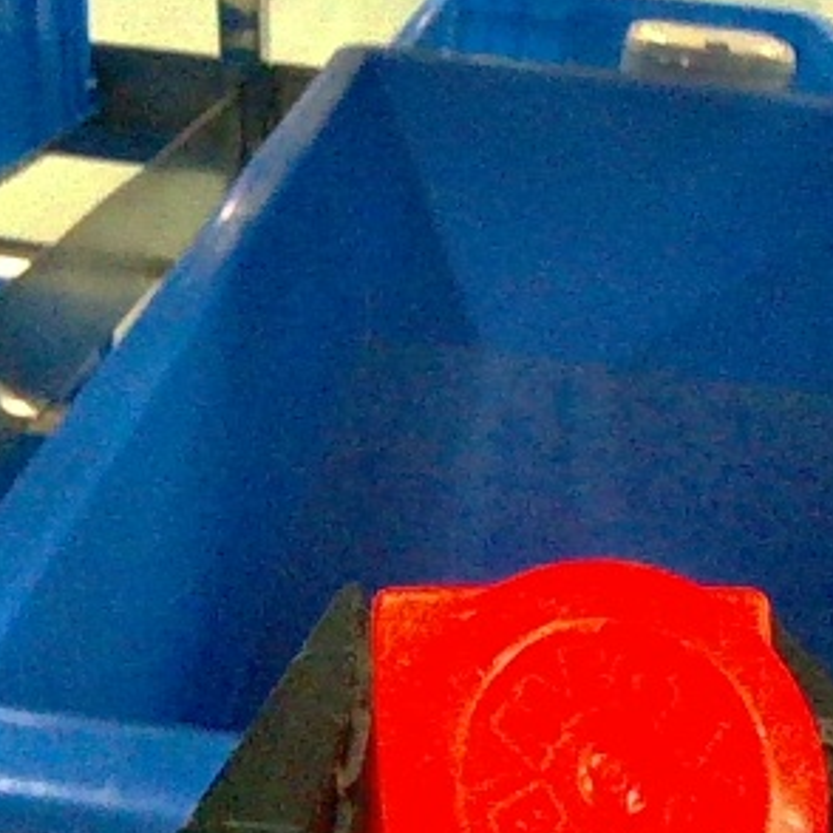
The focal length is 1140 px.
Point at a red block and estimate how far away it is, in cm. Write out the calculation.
Location: (596, 789)
Opposite edges: (371, 788), (827, 804)
Size in pixels = sqrt((827 - 371)^2 + (804 - 788)^2) = 456 px
Physical size: about 2.8 cm
Distance from the camera = focal length * physical size / size in pixels = 1140 * 2.8 / 456 = 7.0 cm
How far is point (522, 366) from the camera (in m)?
0.660
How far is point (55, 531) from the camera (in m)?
0.236
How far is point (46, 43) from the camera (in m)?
0.963
